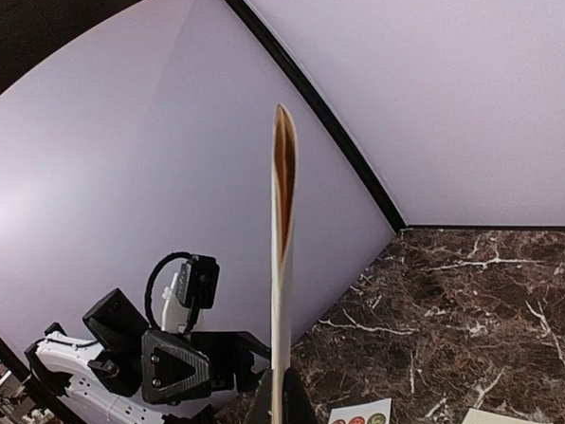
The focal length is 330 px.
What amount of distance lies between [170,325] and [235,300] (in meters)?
0.450

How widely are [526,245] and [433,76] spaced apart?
0.360 m

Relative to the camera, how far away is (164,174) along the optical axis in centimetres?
69.7

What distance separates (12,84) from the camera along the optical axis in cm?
55.1

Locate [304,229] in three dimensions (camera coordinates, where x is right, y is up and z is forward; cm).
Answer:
(5.6, -4.3, 82.1)

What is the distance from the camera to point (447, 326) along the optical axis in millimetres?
484

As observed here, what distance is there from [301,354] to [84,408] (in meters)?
0.557

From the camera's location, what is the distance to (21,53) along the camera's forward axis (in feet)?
6.426

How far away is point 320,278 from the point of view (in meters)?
0.825

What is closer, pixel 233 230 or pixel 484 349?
pixel 484 349

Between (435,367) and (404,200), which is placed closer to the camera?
(435,367)

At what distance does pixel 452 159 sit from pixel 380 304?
1.135 ft

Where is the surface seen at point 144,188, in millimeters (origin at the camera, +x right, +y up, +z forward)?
(-307, 53, 680)

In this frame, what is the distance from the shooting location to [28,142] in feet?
1.881

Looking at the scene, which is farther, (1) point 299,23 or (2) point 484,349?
(1) point 299,23

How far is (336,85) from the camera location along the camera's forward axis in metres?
0.764

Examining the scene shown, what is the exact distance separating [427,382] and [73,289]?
71.6 centimetres

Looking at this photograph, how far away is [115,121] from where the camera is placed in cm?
65.5

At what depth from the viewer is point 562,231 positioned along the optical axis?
1.431ft

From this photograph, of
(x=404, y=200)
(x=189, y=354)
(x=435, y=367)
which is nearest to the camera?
(x=189, y=354)

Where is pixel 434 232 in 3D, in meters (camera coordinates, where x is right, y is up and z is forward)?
(0.375, -0.051, 0.742)

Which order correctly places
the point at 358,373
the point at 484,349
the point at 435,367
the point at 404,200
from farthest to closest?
the point at 404,200 → the point at 358,373 → the point at 435,367 → the point at 484,349

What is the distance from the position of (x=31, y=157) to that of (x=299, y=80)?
0.694 metres
